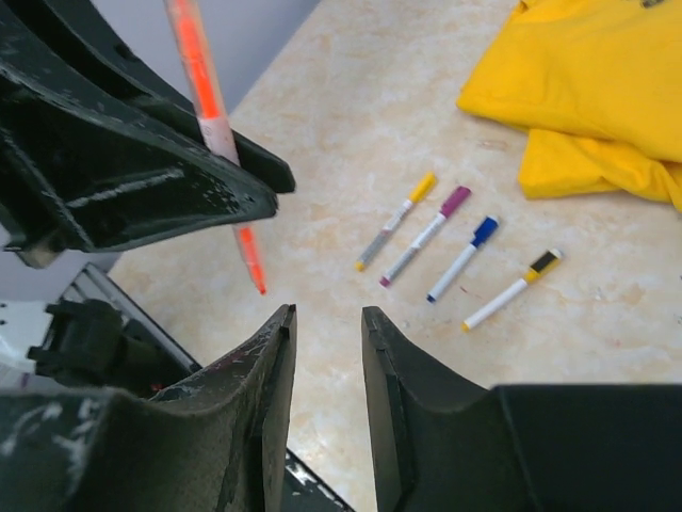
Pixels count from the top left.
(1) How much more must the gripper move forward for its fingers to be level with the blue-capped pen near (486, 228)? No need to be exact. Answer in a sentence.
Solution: Along the gripper's pointing direction, the blue-capped pen near (486, 228) lies ahead of the fingertips by 210 mm.
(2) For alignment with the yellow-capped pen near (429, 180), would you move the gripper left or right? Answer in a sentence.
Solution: Relative to my fingers, the yellow-capped pen near (429, 180) is on my right.
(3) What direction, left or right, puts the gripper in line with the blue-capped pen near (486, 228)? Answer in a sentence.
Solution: To grasp the blue-capped pen near (486, 228), the jaws have to slide right.
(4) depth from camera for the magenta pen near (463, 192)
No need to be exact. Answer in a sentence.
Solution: The z-distance from the camera to the magenta pen near (463, 192) is 450 mm.
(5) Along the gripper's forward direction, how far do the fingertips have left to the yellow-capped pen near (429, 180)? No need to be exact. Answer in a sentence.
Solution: Along where the gripper points, the separation between its tips and the yellow-capped pen near (429, 180) is 296 mm.
